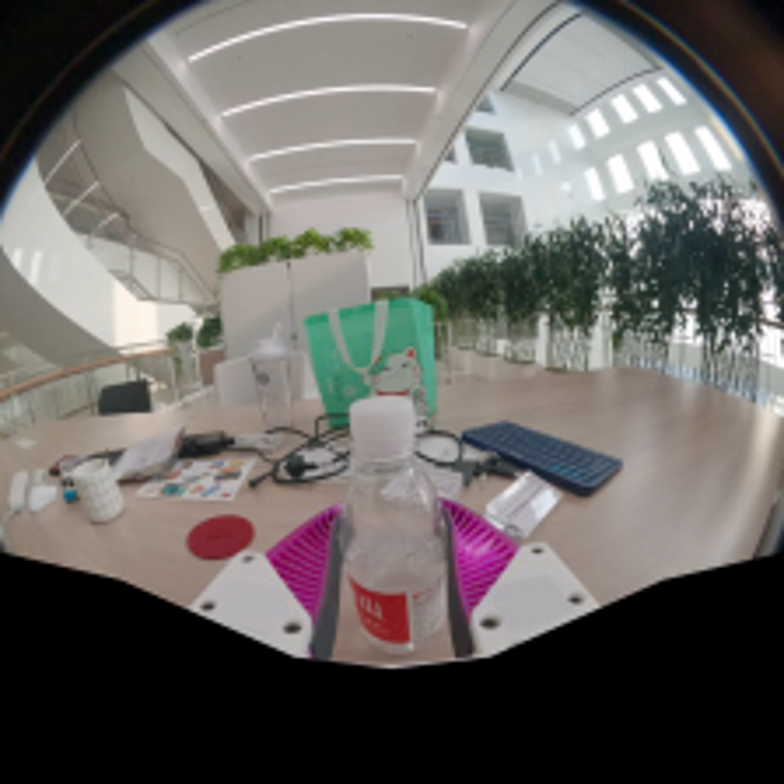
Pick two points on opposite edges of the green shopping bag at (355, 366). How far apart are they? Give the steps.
Real span ≈ 23.8 cm
Edge pixels: (315, 369), (431, 362)
Span in pixels = sqrt((431 - 315)^2 + (369 - 362)^2) = 116 px
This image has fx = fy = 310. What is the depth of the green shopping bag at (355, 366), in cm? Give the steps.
Distance from the camera = focal length * real span / span in pixels = 310 * 23.8 / 116 = 63.6 cm
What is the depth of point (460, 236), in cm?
712.1
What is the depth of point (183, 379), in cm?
296.5
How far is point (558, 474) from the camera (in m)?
0.34
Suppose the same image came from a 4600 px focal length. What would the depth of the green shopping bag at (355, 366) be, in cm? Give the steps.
Distance from the camera = focal length * real span / span in pixels = 4600 * 23.8 / 116 = 943.8 cm
